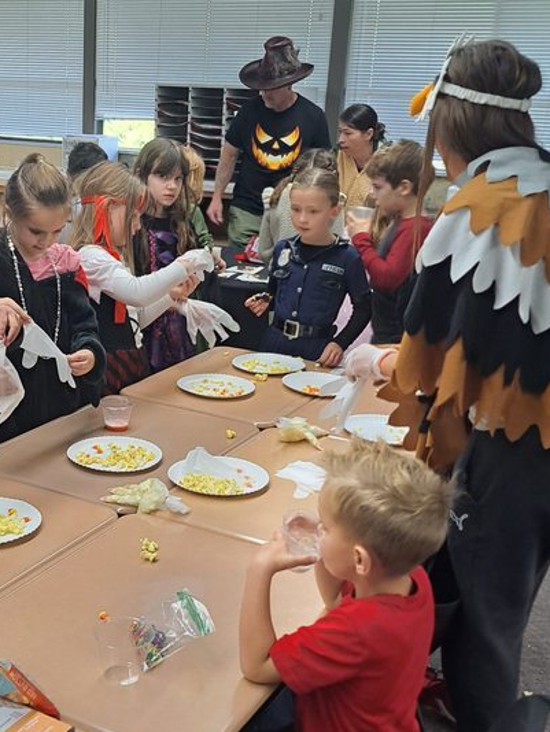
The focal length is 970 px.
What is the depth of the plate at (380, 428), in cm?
242.3
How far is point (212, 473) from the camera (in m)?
2.10
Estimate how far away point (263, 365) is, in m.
2.95
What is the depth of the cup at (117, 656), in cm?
143.1
